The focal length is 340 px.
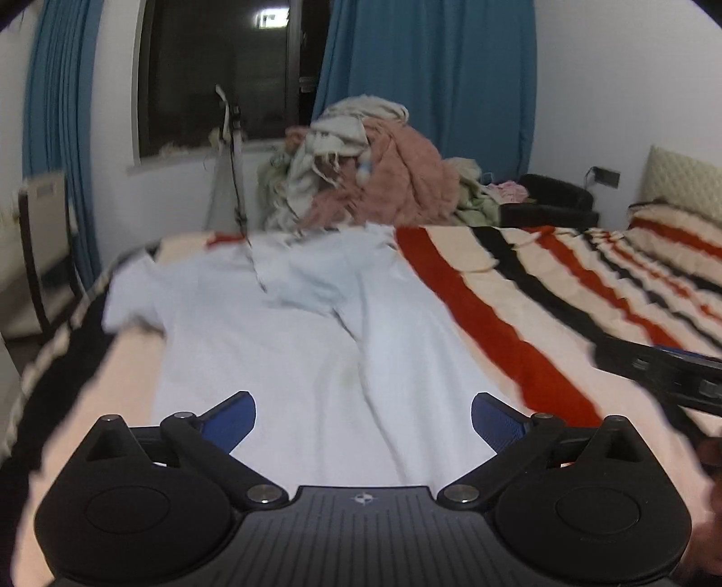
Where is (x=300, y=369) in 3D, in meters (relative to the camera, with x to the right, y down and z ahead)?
(-0.064, 0.057, 0.352)

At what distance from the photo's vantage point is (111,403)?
0.278m

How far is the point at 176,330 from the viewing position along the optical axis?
1.275 ft

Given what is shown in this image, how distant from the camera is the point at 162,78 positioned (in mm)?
1233

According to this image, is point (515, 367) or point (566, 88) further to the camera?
point (566, 88)

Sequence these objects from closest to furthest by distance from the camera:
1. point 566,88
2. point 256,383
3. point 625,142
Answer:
point 256,383, point 625,142, point 566,88

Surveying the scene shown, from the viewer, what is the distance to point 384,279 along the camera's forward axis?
20.75 inches

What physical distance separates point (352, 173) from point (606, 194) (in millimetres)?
1311

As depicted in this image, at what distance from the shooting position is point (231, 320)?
0.426 metres

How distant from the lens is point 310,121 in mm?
1606

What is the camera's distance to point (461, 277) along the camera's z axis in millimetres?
594

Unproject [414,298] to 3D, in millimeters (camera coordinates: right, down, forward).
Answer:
(77, -24, 481)

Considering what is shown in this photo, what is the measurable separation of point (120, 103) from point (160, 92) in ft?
0.775

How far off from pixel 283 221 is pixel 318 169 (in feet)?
0.838

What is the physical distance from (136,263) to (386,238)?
0.478 meters

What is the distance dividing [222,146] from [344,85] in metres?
0.680

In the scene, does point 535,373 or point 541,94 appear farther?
point 541,94

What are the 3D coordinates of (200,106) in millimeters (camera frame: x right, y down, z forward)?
(-860, -1116, 1398)

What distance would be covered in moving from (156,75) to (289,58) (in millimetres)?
746

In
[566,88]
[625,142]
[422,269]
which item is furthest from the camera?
[566,88]

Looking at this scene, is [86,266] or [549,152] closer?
[86,266]

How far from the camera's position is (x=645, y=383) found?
1.095ft

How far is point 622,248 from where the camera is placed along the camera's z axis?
834 mm
